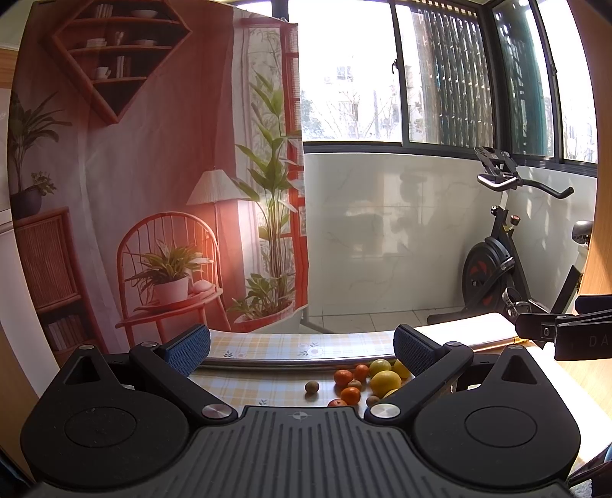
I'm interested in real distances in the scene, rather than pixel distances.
Find the distance between pixel (x=150, y=367) and pixel (x=368, y=119). About 175.5 centimetres.
how much farther is pixel (x=482, y=137) compared to pixel (x=507, y=299) Pixel (x=482, y=137) is farther by 68.0 centimetres.
Say how far pixel (x=428, y=117) is from pixel (x=116, y=61). Best guess: 171.0 centimetres.
Estimate the camera's range to pixel (x=428, y=117). I'd say 153.9 centimetres.
Is pixel (x=116, y=61) or is pixel (x=368, y=119) the farther one from the camera? That's pixel (x=368, y=119).
